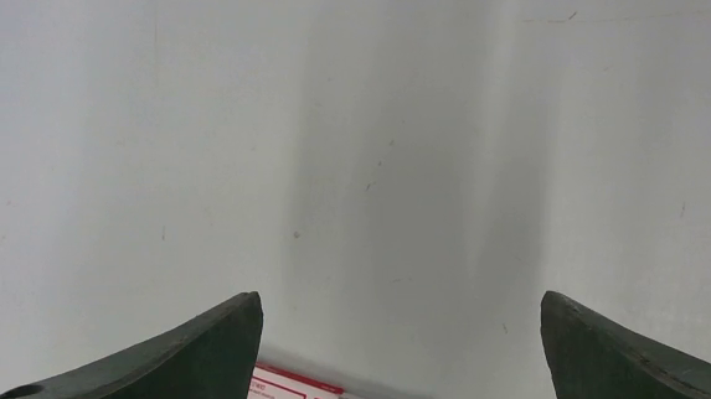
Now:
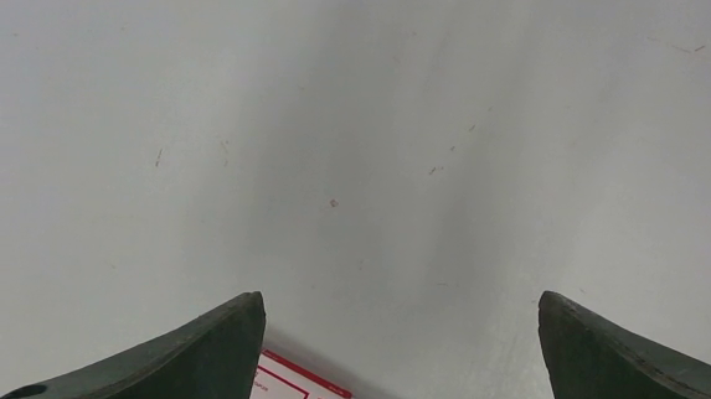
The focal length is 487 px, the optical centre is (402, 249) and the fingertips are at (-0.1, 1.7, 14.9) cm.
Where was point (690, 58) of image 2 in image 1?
[566, 27]
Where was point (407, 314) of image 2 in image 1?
[373, 313]
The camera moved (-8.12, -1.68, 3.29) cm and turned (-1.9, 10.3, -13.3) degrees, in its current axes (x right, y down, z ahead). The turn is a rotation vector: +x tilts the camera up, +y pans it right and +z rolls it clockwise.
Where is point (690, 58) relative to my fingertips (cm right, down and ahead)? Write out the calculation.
Same point in image 1: (566, 27)
Lens distortion: small
Corrected for the turn = (566, 27) rotated by (1.9, -10.3, 13.3) degrees = (521, 52)
Shift in x = 521 - 690 = -169 px
Pixels from centre = 521 - 402 = 119 px
Depth = (focal length * move right - pixels from centre * move ahead) / shift = (487 * (-8.12) - 119 * 3.29) / (-169) = (-3954.44 - 391.51) / (-169) = -4345.95 / (-169) = 25.7 cm
Right of the camera ~ 15.4 cm
Down from the camera ~ -10.2 cm
Offset = (right, down, depth) - fingertips = (15.4, -10.2, 25.7) - (-0.1, 1.7, 14.9) = (15.5, -11.9, 10.8) cm
Would closing now pinch that exact spot? no
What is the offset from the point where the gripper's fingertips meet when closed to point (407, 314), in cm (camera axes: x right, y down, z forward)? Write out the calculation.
Same point in image 1: (373, 313)
Lens distortion: small
Corrected for the turn = (373, 313) rotated by (1.9, -10.3, 13.3) degrees = (272, 279)
Shift in x = 272 - 407 = -135 px
Pixels from centre = 272 - 402 = -130 px
Depth = (focal length * move right - pixels from centre * move ahead) / shift = (487 * (-8.12) - (-130) * 3.29) / (-135) = (-3954.44 - (-427.7)) / (-135) = -3526.74 / (-135) = 26.1 cm
Right of the camera = (x - centre x) * depth / focal length = (407 - 402) * 26.1 / 487 = 0.3 cm
Down from the camera = (y - centre y) * depth / focal length = (314 - 249) * 26.1 / 487 = 3.5 cm
Offset = (right, down, depth) - fingertips = (0.3, 3.5, 26.1) - (-0.1, 1.7, 14.9) = (0.4, 1.8, 11.2) cm
Would closing now pinch that exact spot? no
